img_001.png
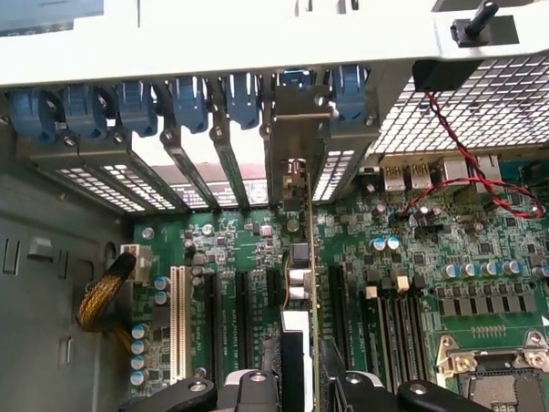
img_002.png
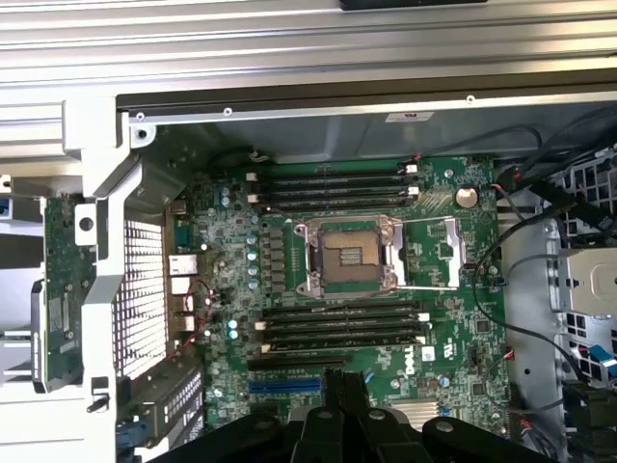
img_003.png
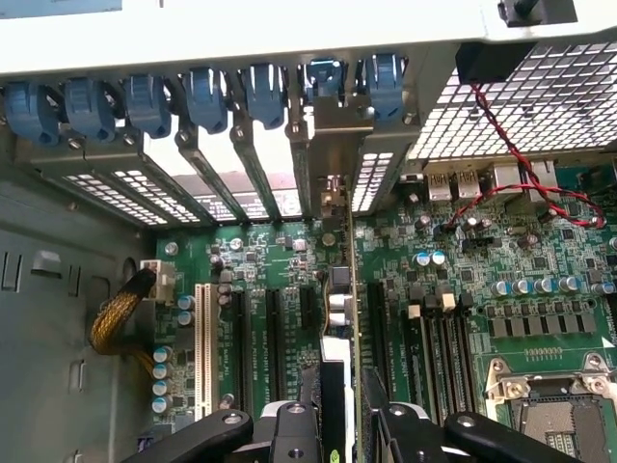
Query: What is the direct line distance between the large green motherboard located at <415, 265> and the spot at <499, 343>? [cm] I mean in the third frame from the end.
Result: ~7.0 centimeters
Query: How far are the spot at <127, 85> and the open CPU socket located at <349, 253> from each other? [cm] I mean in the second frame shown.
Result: ~28.6 centimeters
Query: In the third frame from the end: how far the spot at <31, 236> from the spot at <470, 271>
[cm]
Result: ~24.9 centimeters
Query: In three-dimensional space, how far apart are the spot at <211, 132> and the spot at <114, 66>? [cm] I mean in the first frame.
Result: ~4.6 centimeters
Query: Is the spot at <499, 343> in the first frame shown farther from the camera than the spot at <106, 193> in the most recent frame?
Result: yep
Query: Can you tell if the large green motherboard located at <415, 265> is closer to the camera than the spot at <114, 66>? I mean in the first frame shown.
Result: nope
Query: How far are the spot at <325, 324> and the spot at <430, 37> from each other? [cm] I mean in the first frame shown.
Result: ~17.6 centimeters
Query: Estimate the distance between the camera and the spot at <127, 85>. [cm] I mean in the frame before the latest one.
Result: ~38.9 centimeters
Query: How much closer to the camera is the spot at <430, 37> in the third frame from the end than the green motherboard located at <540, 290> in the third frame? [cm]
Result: 11.8 centimeters
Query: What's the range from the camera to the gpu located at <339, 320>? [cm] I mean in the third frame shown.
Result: ~16.2 centimeters
